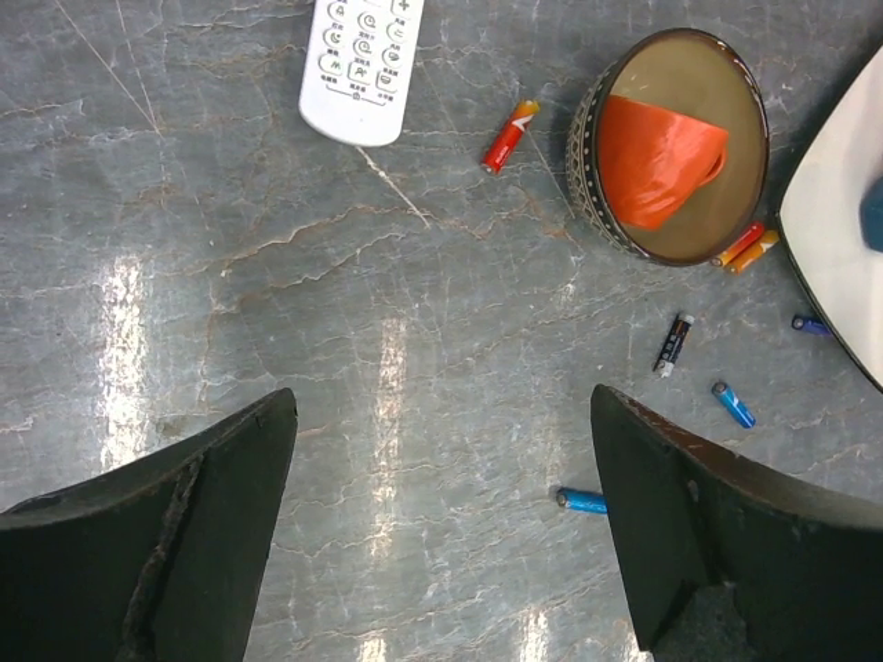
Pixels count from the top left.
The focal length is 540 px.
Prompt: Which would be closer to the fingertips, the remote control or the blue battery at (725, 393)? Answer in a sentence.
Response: My pick is the remote control.

